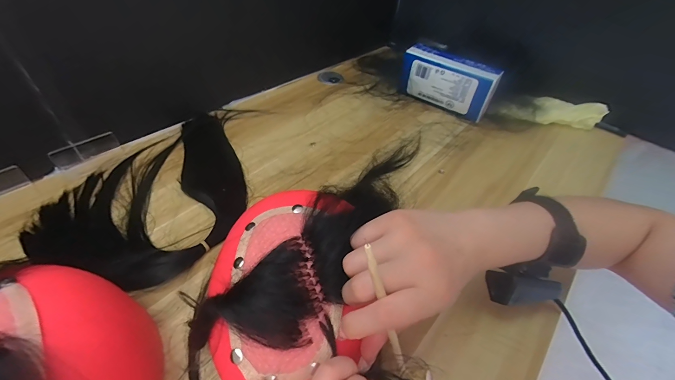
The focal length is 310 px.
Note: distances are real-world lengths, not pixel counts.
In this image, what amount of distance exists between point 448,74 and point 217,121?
16.99 inches

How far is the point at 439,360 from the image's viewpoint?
11.72 inches

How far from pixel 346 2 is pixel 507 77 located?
0.51m

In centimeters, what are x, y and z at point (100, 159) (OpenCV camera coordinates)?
(-34.5, -4.5, 45.4)

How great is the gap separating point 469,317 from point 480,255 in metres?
0.12

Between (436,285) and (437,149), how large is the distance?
1.274 feet

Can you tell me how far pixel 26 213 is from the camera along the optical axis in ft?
1.25

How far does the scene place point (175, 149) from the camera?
0.49m

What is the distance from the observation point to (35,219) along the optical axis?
37.8 cm

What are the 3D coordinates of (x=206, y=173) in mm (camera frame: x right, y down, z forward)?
(-189, -24, 451)

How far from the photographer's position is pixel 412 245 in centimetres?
20.7

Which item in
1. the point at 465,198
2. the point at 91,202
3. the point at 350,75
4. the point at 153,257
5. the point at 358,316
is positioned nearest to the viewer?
the point at 358,316

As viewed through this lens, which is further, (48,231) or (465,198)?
(465,198)

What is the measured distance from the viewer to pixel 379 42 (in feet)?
3.06

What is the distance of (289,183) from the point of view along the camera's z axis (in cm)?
45.2

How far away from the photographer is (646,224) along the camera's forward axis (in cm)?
28.1

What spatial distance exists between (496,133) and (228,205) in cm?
49.9

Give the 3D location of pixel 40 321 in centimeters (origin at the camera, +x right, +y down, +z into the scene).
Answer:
(-18.6, 8.2, 19.5)

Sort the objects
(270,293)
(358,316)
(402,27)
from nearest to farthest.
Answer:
(358,316)
(270,293)
(402,27)

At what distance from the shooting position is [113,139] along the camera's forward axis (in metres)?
0.46

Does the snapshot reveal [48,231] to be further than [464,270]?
Yes

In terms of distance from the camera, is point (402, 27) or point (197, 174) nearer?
point (197, 174)

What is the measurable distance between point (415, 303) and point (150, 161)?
438mm
